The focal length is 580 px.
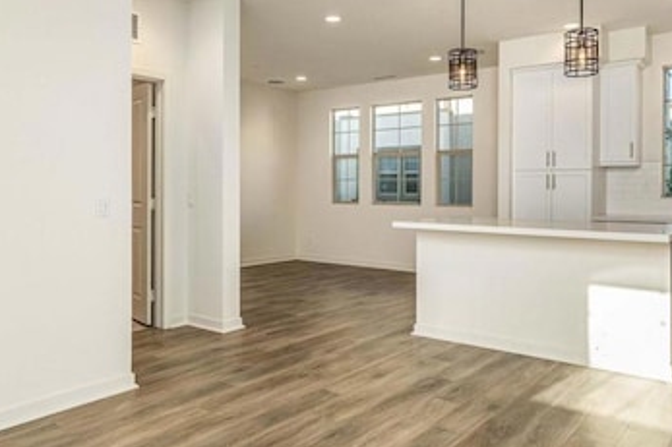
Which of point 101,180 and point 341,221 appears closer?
point 101,180

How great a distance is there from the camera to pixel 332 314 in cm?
565

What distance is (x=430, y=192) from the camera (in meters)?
8.47

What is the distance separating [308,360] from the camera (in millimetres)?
4098

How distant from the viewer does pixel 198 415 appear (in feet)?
10.3

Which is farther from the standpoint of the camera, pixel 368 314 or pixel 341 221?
pixel 341 221

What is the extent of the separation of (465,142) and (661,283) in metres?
4.81

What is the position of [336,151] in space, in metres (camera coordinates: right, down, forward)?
(0.01, -1.16, 9.53)

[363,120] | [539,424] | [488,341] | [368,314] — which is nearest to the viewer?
[539,424]

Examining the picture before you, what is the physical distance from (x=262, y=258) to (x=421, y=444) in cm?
675

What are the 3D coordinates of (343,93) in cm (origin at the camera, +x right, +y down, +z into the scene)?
(13, -206, 928)

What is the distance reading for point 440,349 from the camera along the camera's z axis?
4.36m

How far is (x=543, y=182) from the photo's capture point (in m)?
6.12

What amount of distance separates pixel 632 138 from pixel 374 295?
10.3 feet

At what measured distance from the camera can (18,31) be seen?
304 centimetres

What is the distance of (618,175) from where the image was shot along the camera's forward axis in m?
6.07

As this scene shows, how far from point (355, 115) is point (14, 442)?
7244 millimetres

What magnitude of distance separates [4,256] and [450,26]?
4493 millimetres

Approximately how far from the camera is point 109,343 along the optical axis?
3.50 metres

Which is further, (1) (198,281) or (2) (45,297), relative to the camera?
(1) (198,281)

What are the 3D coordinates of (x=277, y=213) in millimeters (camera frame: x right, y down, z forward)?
(-942, -156, 9590)

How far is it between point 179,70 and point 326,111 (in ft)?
15.2

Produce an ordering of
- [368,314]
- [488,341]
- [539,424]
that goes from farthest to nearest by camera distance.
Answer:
1. [368,314]
2. [488,341]
3. [539,424]
